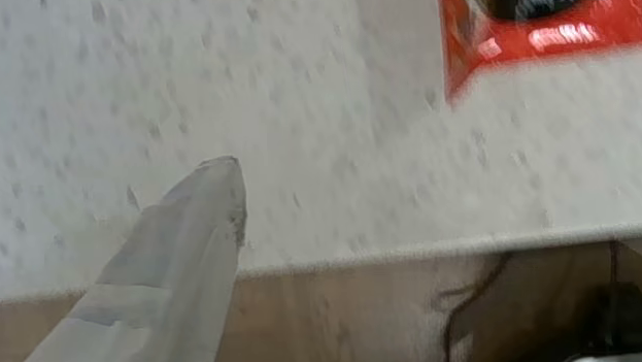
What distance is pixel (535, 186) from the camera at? 17.6 cm
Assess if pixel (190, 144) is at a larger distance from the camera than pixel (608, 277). no
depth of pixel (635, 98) 16.8 cm
